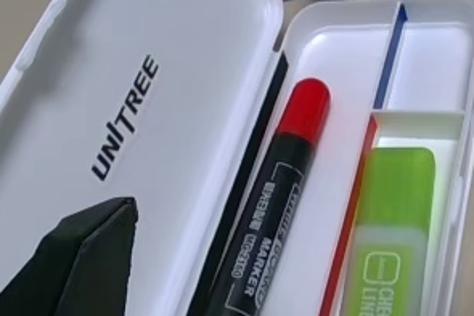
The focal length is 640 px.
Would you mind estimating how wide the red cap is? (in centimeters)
1.6 centimeters
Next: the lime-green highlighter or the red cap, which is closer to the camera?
the lime-green highlighter
